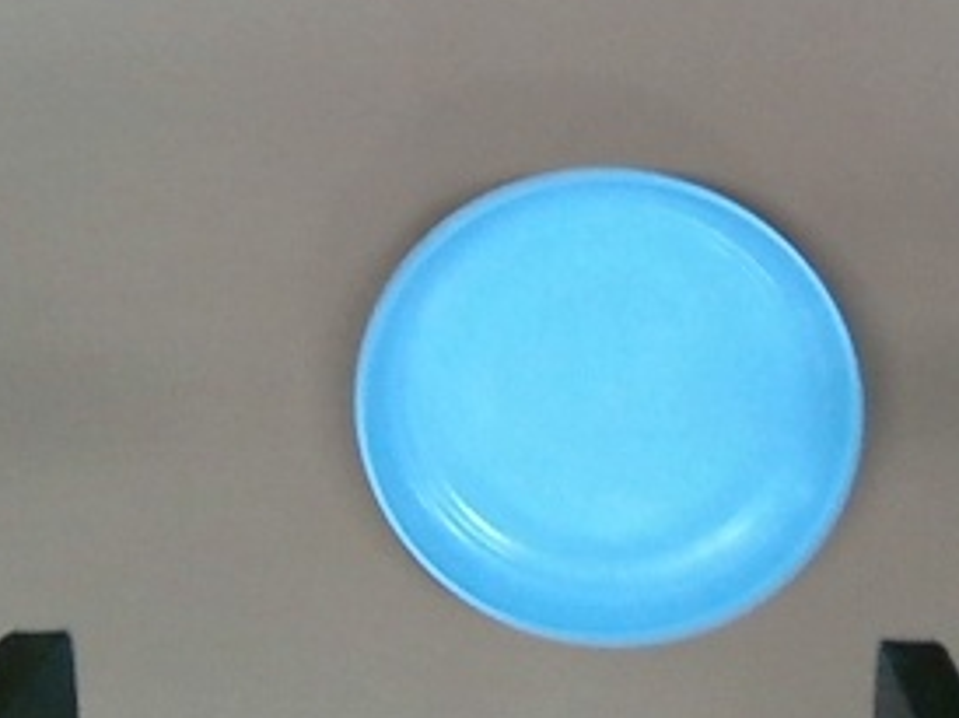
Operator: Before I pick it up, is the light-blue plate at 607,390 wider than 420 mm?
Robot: no
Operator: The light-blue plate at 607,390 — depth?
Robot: Its depth is about 54.1 cm.
